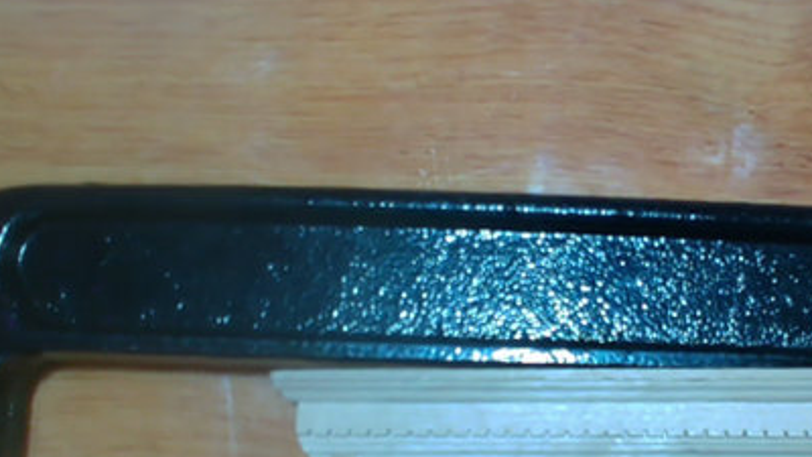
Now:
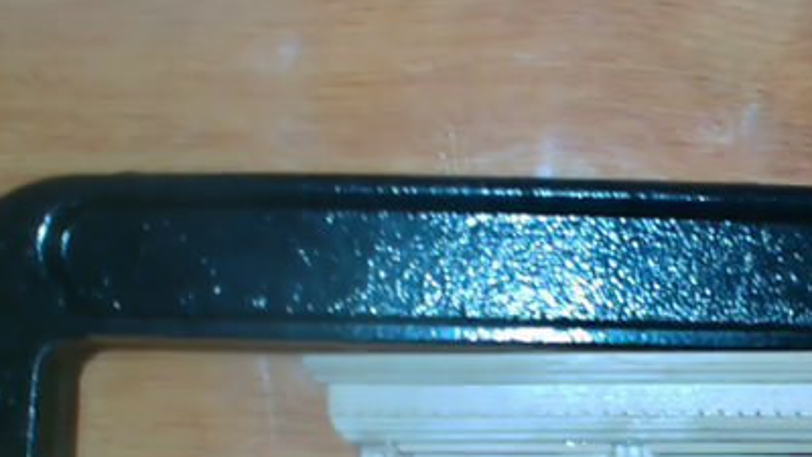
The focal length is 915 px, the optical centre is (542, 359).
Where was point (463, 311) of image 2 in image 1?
[440, 330]
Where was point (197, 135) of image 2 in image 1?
[168, 147]
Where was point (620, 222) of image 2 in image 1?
[607, 240]
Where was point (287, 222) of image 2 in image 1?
[257, 236]
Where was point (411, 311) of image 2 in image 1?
[384, 330]
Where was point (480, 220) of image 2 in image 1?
[460, 236]
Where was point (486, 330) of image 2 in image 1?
[463, 349]
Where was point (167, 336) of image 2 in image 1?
[125, 352]
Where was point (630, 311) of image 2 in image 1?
[616, 332]
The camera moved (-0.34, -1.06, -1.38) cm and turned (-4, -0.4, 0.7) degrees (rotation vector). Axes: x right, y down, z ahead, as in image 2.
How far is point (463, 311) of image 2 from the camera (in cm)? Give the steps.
Same point in image 1: (440, 330)
Lens distortion: small
Without the rotation = (440, 330) rotated by (4, 0.4, -0.7) degrees = (445, 267)
Shift in y = 267 − 311 = -44 px
Pixels from centre = 267 − 359 = -92 px
Depth = (focal length × move down − pixels from centre × move ahead) / shift = (915 × (-1.06) − (-92) × (-1.38)) / (-44) = (-969.9 − 126.96) / (-44) = -1096.86 / (-44) = 24.9 cm
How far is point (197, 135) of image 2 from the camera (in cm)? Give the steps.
Same point in image 1: (168, 147)
Lens distortion: small
Without the rotation = (168, 147) rotated by (4, 0.4, -0.7) degrees = (166, 84)
Shift in y = 84 − 135 = -51 px
Pixels from centre = 84 − 359 = -275 px
Depth = (focal length × move down − pixels from centre × move ahead) / shift = (915 × (-1.06) − (-275) × (-1.38)) / (-51) = (-969.9 − 379.5) / (-51) = -1349.4 / (-51) = 26.5 cm
